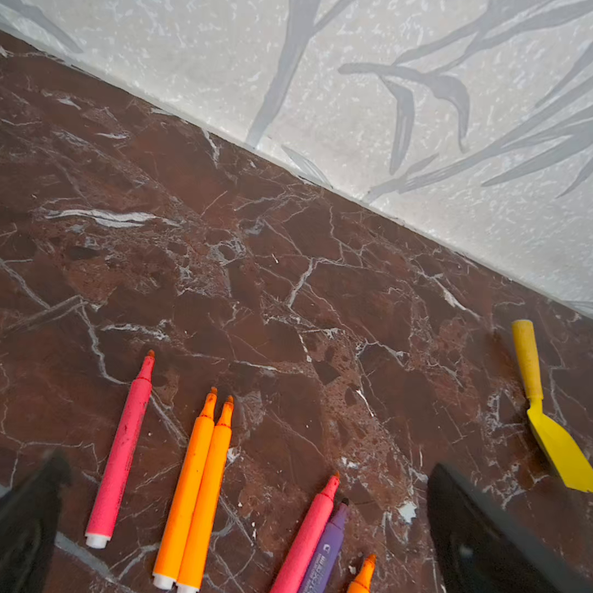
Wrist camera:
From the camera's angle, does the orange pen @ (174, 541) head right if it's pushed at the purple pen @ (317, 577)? Yes
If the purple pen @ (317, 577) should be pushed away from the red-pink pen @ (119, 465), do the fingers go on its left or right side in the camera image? Left
